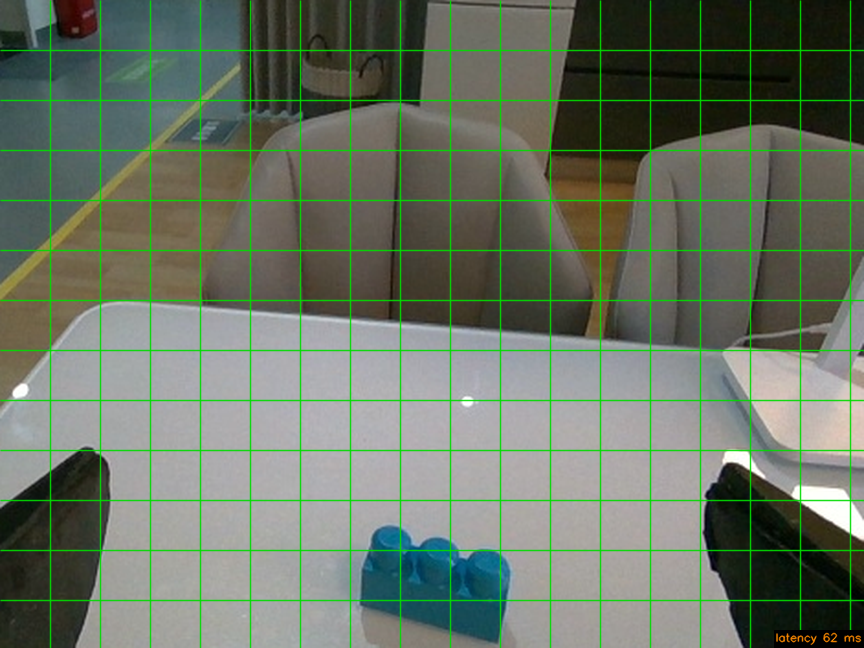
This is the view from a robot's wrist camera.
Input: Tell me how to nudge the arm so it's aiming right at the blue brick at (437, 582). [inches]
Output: 2.2 in to the right; 11.9 in down
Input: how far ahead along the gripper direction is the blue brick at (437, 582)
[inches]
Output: 9.5 in
